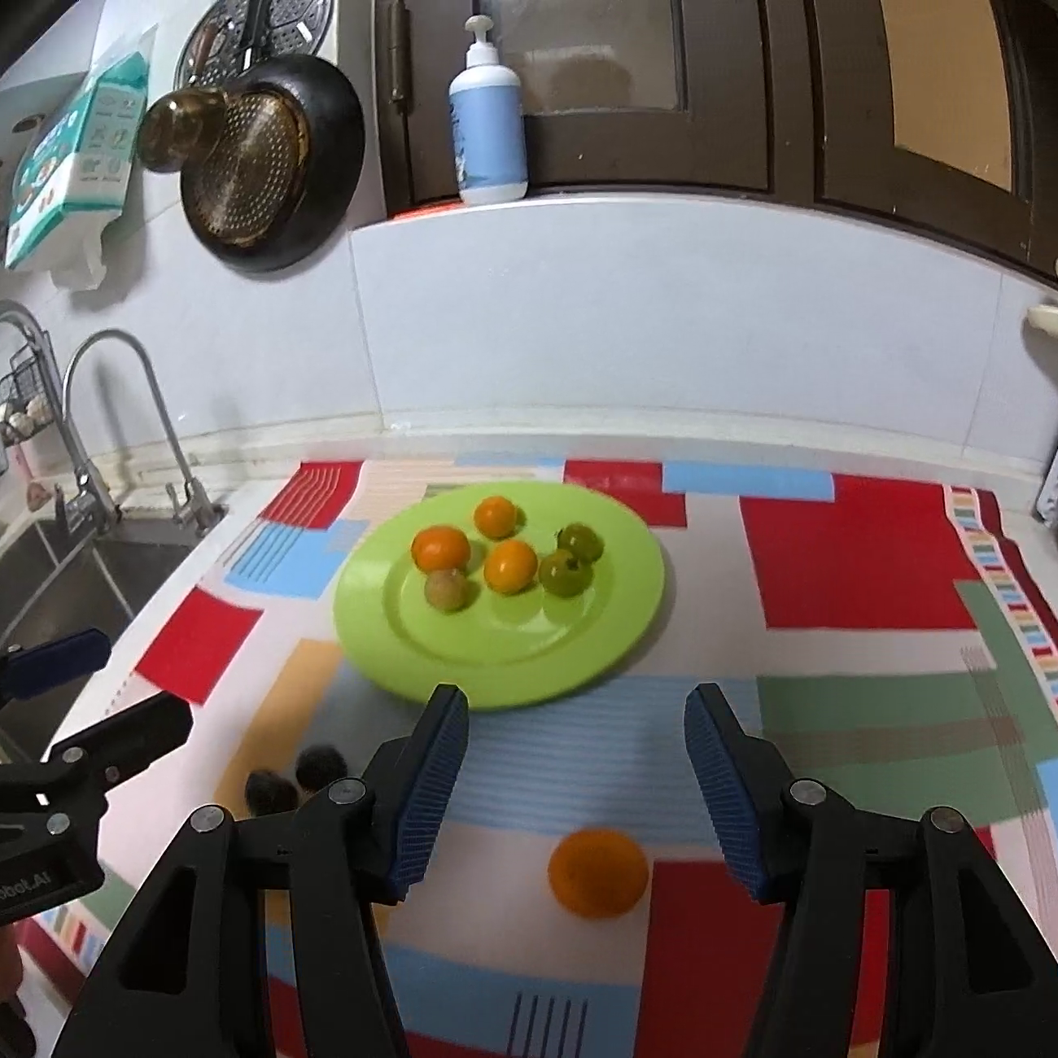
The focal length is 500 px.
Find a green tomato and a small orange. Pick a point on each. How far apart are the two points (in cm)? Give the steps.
Green tomato: at (561, 574), depth ≈ 31.2 cm
Small orange: at (512, 563), depth ≈ 31.4 cm
Difference across the image ≈ 3.2 cm
Depth difference = 31.4 − 31.2 = 0.2 cm
Distance = √(difference across the image² + depth difference²) = √(3.2² + 0.2²) = 3.2 cm
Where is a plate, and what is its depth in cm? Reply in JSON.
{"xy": [526, 648], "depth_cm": 29.0}
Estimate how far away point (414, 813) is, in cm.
7.4
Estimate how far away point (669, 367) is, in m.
0.40
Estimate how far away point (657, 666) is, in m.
0.28
